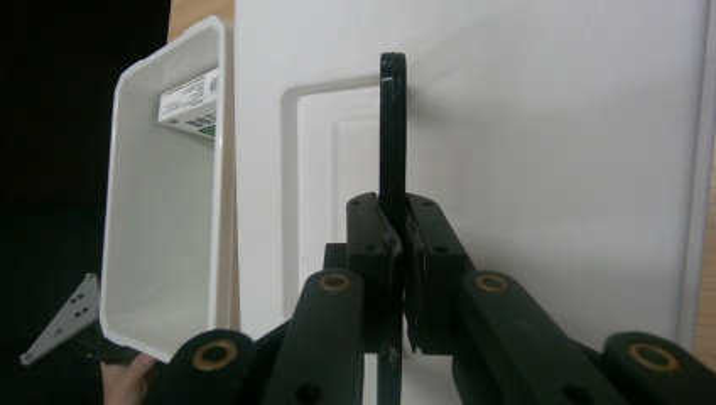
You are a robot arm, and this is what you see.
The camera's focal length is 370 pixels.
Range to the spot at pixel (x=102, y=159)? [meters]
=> 1.031 meters
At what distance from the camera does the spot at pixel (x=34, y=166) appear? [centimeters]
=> 92.9 centimeters
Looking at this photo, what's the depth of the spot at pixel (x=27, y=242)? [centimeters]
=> 93.0 centimeters
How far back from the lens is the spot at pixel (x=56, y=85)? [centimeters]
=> 94.3 centimeters
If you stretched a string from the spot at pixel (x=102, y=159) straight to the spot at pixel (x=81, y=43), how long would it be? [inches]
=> 12.2 inches
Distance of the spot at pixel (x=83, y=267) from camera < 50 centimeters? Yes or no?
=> no
